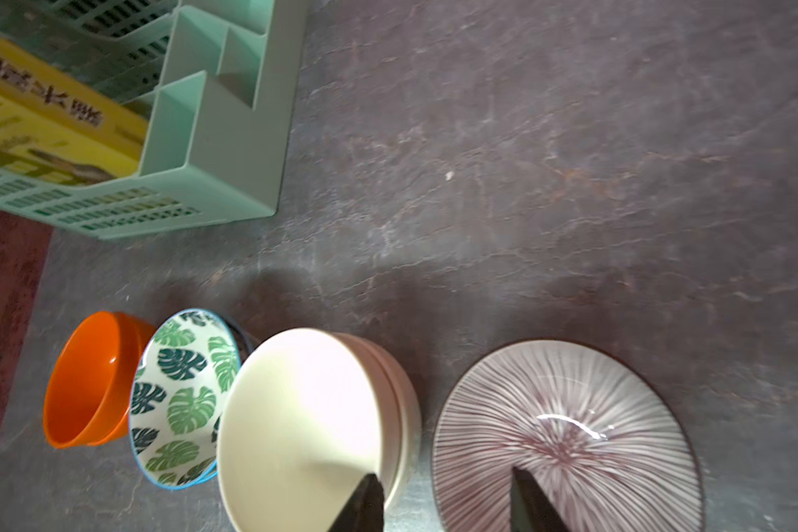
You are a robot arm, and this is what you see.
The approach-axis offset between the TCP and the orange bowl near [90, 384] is 0.200 metres.
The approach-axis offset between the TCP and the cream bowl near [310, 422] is 0.109 metres.
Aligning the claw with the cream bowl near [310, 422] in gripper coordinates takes 0.089 metres left and 0.085 metres down.
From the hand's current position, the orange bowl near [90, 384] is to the left.
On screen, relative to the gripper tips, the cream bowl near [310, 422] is higher.
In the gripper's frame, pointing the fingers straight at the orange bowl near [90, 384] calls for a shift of 0.347 metres left and 0.133 metres down.
